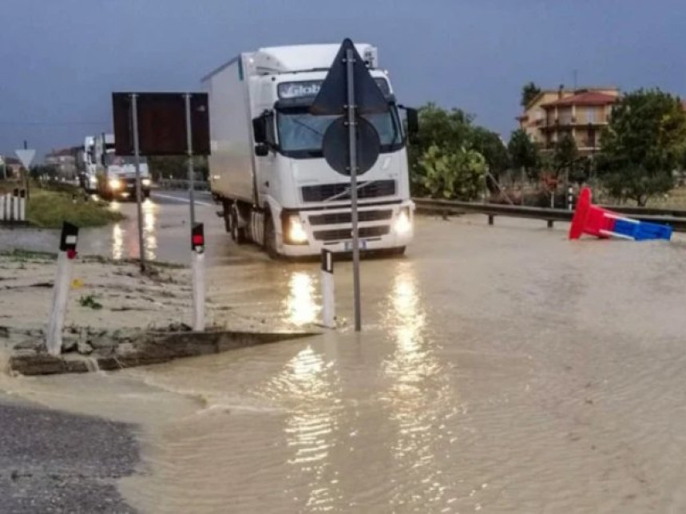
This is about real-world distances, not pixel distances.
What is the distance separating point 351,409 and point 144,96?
9433mm

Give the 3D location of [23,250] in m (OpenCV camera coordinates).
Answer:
(-6.19, -0.13, 19.50)

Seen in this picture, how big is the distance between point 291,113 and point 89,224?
570 inches

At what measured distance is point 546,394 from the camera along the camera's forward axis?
737cm

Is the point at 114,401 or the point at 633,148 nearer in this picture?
the point at 114,401

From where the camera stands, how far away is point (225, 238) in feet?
80.4

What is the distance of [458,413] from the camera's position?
688 cm

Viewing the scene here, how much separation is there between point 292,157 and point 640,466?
11.5 meters

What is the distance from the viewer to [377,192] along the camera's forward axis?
665 inches

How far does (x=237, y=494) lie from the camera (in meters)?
5.26

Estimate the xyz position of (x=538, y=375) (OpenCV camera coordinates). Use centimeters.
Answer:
(156, 95, 803)

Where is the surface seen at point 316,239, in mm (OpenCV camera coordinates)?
(-443, -302, 16906)

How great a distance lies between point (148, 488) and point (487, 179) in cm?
3477

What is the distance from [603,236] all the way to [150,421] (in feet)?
52.3

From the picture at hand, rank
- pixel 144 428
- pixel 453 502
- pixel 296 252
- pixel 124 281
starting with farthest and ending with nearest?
pixel 296 252, pixel 124 281, pixel 144 428, pixel 453 502

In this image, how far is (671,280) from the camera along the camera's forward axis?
14.5 metres

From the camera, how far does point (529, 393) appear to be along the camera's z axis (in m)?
7.41

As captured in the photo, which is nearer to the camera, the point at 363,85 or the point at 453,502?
the point at 453,502

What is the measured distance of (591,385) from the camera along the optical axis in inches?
303

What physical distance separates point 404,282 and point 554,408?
25.3 ft

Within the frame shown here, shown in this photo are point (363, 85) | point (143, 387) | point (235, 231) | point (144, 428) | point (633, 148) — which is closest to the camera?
point (144, 428)

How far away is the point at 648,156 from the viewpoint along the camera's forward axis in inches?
2038
